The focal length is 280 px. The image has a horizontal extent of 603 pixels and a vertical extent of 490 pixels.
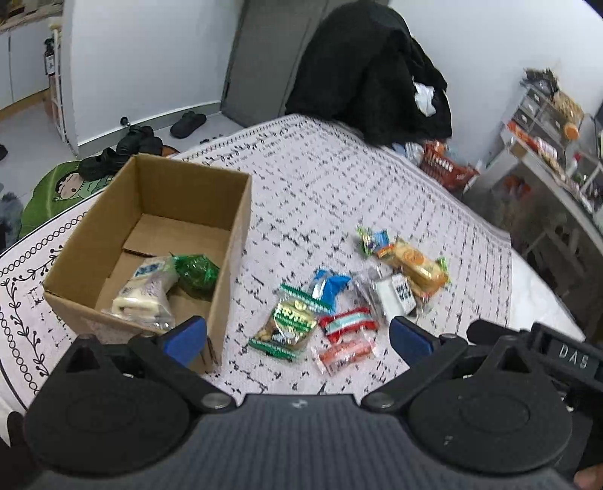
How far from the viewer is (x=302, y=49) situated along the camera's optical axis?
41.83 inches

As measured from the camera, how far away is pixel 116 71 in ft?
2.75

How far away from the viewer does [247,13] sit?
108.3 cm

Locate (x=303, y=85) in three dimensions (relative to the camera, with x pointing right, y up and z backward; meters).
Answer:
(0.011, 0.427, -0.632)

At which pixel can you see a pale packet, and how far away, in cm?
[145, 298], 19.3 cm

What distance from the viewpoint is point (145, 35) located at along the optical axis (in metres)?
0.82

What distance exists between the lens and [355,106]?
1.962ft

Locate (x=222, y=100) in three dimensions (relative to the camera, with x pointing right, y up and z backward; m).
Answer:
(-0.465, 0.920, -1.495)

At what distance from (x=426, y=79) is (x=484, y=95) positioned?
11.90 inches

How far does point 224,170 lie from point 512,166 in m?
0.63

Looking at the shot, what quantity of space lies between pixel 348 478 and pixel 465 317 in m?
0.41

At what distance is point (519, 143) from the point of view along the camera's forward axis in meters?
0.44

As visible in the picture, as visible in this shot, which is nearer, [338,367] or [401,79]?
[338,367]

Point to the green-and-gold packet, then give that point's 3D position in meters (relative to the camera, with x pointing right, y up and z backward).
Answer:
(288,326), at (-0.010, -0.076, -0.279)

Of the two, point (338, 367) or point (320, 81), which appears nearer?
point (338, 367)

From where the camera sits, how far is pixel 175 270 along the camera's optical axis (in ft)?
0.86

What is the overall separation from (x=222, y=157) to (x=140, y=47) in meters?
1.01

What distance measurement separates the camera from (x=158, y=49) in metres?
0.93

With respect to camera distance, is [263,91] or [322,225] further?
[263,91]

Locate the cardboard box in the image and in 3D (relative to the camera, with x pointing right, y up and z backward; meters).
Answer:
[151, 241], at (-0.183, 0.012, -0.314)

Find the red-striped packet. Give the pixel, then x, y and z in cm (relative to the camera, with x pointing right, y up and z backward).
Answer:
(349, 322), at (5.5, -7.9, -30.0)
